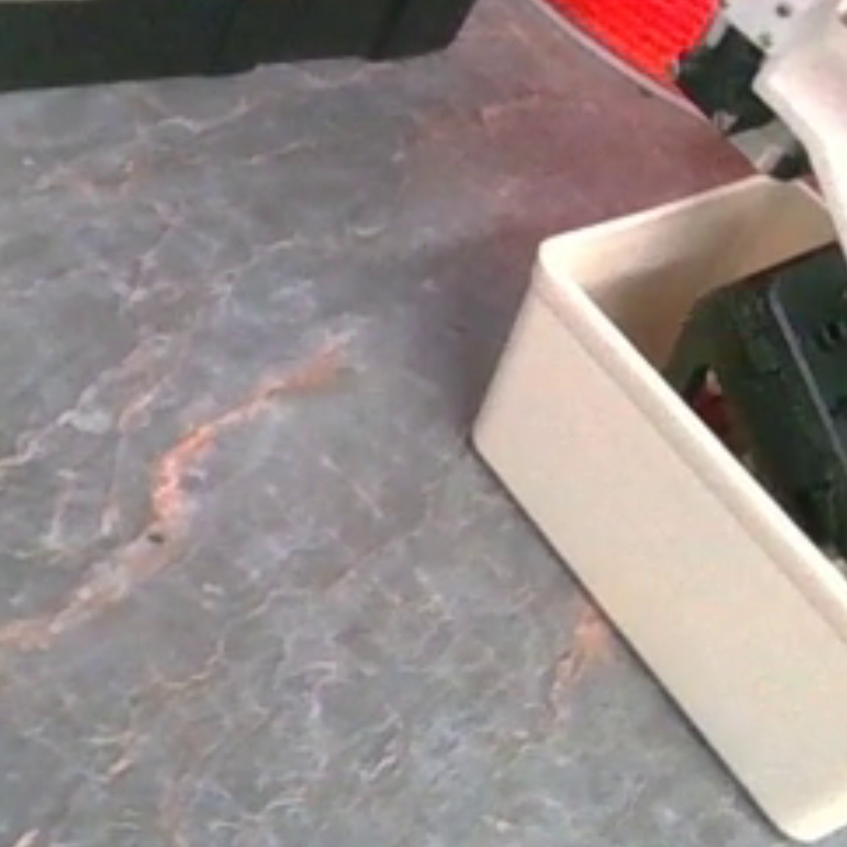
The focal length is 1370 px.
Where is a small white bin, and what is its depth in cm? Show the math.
Location: (747, 628)
Edge pixels: (622, 220), (785, 832)
Span in pixels = sqrt((785 - 622)**2 + (832 - 220)**2) = 633 px
True span ~ 15.0 cm
Depth = focal length * true span / span in pixels = 1370 * 15.0 / 633 = 32.5 cm
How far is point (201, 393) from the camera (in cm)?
36.5
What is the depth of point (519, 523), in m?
0.365
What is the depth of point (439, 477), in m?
0.369
